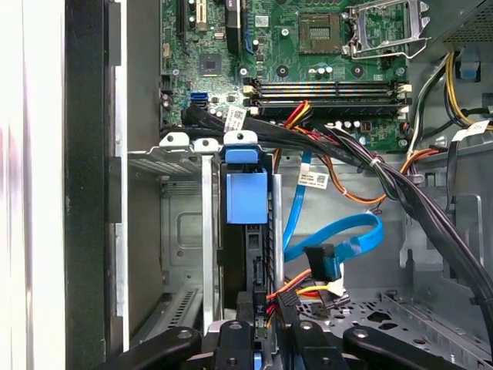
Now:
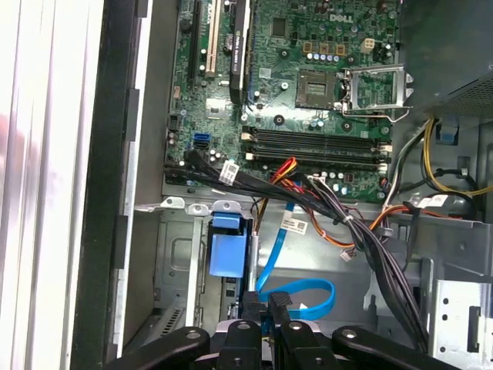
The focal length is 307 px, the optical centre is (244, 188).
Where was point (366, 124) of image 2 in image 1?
[378, 67]
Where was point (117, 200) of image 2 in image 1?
[106, 138]
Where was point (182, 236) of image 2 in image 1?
[187, 210]
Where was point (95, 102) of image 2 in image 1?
[66, 18]
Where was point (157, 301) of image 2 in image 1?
[166, 286]
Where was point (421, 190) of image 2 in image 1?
[446, 134]
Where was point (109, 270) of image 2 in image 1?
[104, 225]
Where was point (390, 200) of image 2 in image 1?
[414, 146]
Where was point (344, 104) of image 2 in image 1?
[352, 46]
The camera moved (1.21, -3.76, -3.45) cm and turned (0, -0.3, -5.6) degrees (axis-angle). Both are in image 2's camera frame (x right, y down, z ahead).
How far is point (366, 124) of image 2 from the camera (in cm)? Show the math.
Match in image 1: (378, 67)
Lens distortion: small
With the camera's turn undone = (378, 67) rotated by (0, 0.3, 5.6) degrees = (391, 80)
Parallax in y = 80 - 124 = -44 px
Pixels from centre = 80 - 188 = -108 px
Depth = (focal length * move down - pixels from centre * move ahead) / parallax = (307 * (-3.76) - (-108) * (-3.45)) / (-44) = (-1154.32 - 372.6) / (-44) = -1526.92 / (-44) = 34.7 cm
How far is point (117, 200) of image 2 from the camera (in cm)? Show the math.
Match in image 1: (106, 138)
Lens distortion: small
With the camera's turn undone = (106, 138) rotated by (0, 0.3, 5.6) degrees = (113, 125)
Parallax in y = 125 - 200 = -75 px
Pixels from centre = 125 - 188 = -63 px
Depth = (focal length * move down - pixels from centre * move ahead) / parallax = (307 * (-3.76) - (-63) * (-3.45)) / (-75) = (-1154.32 - 217.35) / (-75) = -1371.67 / (-75) = 18.3 cm
